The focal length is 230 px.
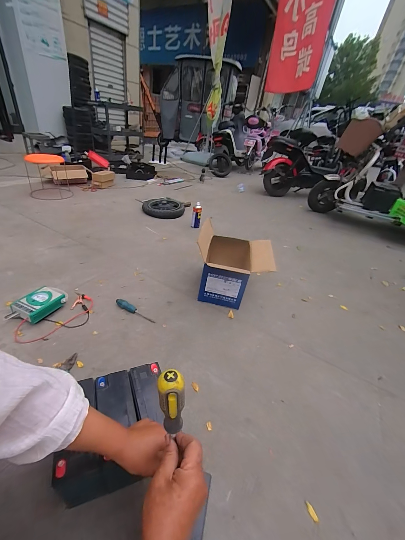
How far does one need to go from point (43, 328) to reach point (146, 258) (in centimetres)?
63.6

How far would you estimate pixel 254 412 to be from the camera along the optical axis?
67.3 centimetres

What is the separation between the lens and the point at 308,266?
1573 mm

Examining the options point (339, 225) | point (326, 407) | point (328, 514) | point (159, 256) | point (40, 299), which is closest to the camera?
point (328, 514)

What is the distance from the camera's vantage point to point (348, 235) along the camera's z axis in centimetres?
218.6

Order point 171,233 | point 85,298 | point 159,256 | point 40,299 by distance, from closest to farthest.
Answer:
1. point 40,299
2. point 85,298
3. point 159,256
4. point 171,233

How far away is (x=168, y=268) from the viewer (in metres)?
1.262

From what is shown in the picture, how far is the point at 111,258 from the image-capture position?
126.1 cm

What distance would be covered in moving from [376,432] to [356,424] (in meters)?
0.055

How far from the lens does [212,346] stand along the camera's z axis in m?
0.853

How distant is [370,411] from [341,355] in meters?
0.207

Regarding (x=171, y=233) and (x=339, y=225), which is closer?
(x=171, y=233)

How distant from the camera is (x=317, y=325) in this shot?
1.049 metres

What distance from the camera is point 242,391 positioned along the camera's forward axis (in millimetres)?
721

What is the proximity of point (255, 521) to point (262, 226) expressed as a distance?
5.724 feet

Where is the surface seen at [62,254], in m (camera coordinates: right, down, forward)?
(-0.779, -0.085, 1.224)

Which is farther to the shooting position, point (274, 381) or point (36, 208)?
point (36, 208)

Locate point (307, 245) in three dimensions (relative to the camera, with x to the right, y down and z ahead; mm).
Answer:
(793, -179, 1862)

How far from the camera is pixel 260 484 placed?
0.540m

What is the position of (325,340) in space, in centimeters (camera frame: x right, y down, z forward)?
(49.5, 29.3, 97.7)

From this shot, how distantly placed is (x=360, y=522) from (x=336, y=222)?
227.5 cm

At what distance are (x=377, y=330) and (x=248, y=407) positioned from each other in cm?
76.8

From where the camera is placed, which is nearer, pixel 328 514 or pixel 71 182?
pixel 328 514
